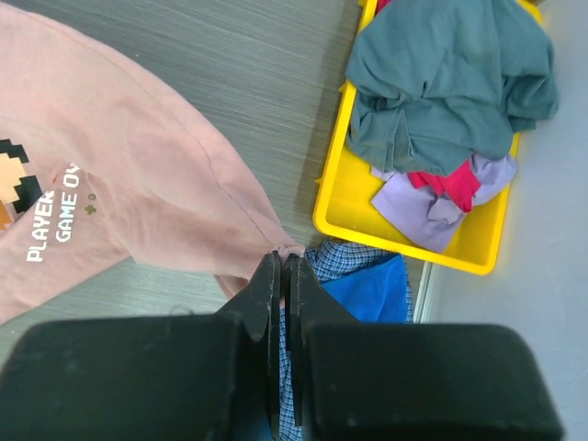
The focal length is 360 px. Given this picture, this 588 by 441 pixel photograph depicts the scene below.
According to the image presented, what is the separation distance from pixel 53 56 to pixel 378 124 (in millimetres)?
326

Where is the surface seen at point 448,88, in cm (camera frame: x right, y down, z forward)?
(17.3, -14.8, 40.3)

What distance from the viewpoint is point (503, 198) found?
0.462 metres

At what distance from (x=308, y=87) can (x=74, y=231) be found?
0.321 meters

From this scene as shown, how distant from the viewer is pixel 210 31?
0.434 m

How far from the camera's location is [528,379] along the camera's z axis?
0.031 meters

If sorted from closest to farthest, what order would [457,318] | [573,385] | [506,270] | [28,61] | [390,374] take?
[390,374], [28,61], [573,385], [506,270], [457,318]

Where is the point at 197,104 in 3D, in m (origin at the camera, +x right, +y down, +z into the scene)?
(-0.117, -0.138, 0.428)

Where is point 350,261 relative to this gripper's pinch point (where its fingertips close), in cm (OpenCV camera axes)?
(6.7, 3.0, 26.8)

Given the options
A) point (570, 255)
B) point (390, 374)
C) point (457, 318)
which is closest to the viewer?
point (390, 374)

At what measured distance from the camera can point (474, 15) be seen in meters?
0.369

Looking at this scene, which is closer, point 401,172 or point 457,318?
point 401,172

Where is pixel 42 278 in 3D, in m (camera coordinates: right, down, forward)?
(-0.264, 0.061, 0.371)

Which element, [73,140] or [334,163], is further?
[334,163]

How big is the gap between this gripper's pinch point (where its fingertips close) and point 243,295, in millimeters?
53

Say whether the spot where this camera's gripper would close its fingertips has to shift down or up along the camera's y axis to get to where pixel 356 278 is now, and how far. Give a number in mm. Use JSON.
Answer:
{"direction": "down", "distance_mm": 50}

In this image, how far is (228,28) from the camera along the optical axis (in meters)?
0.440

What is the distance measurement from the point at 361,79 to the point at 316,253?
0.208m

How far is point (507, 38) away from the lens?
14.62 inches

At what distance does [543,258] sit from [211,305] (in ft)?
1.254

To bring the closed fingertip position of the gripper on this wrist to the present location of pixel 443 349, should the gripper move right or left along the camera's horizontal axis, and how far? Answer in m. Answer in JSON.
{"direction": "right", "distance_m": 0.016}

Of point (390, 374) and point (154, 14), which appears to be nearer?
point (390, 374)

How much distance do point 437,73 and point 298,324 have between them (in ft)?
1.310

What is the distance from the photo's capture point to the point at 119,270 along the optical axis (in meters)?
0.401

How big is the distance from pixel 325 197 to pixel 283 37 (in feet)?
0.726

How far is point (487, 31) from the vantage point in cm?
37.1

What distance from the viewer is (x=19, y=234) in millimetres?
357
